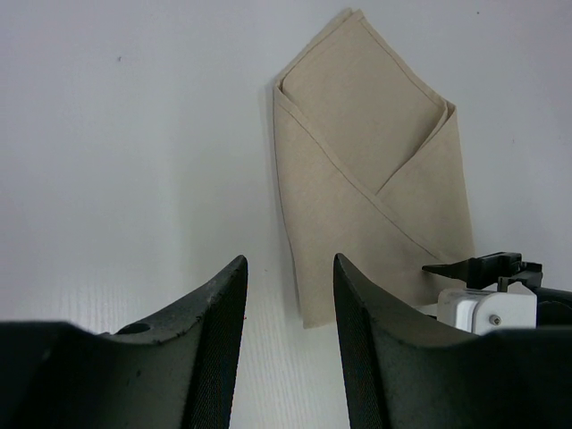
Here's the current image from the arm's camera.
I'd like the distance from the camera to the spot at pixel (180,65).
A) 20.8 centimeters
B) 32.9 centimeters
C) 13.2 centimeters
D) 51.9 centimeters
B)
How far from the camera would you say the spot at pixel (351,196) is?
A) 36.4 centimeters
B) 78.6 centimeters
A)
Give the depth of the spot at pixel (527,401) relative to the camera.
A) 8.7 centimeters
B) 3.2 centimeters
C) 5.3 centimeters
B)
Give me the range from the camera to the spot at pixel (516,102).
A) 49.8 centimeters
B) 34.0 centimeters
A)
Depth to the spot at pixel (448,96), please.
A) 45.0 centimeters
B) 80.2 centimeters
A)
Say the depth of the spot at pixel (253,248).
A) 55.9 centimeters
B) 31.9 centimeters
B)
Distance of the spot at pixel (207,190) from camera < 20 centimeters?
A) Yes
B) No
B)
